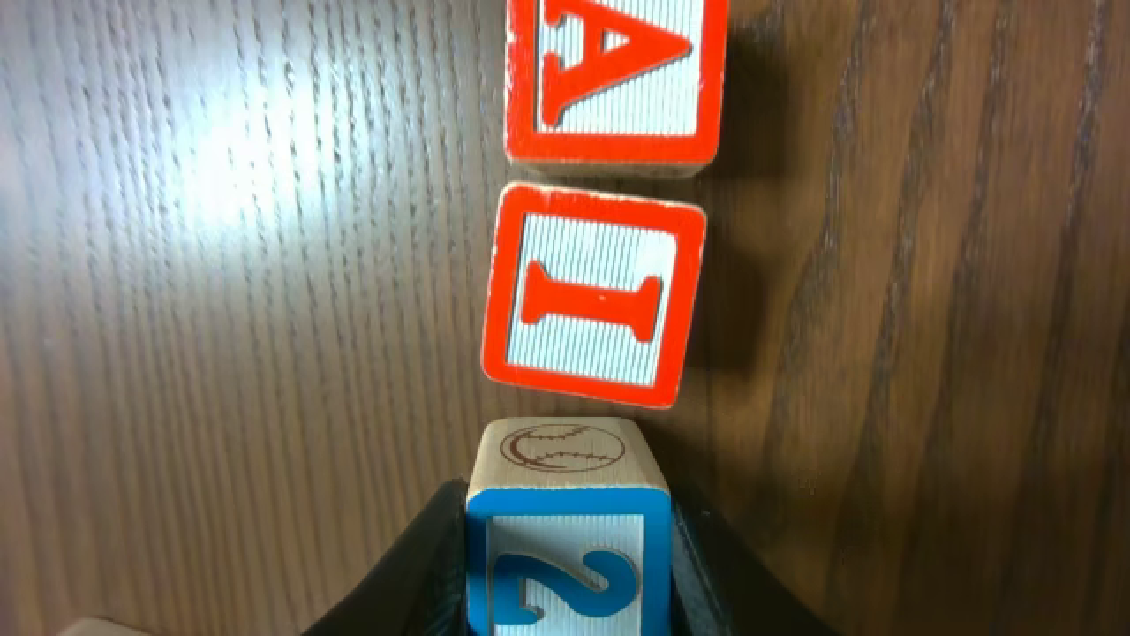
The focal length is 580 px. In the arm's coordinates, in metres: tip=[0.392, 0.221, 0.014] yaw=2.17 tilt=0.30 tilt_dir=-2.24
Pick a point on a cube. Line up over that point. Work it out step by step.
Cube: pixel (567, 493)
Where the gripper would land: (558, 525)
Error right in the picture ≈ 0.002 m
Error up in the picture ≈ 0.012 m
Picture right, in the arm's axes = (cos(yaw), sin(yaw)) = (cos(2.17), sin(2.17)) = (-0.564, 0.826)
Picture up, in the arm's axes = (-sin(yaw), cos(yaw)) = (-0.826, -0.564)
Move = error right · picture right + error up · picture up = 0.002 · (-0.564, 0.826) + 0.012 · (-0.826, -0.564) = (-0.011, -0.005) m
Target = tip + move = (0.392, 0.221) + (-0.011, -0.005) = (0.381, 0.216) m
Length of the move = √((-0.011)² + (-0.005)²) = 0.012 m
Lined up before moving (within 0.02 m)? 0.012 < 0.02, so yes
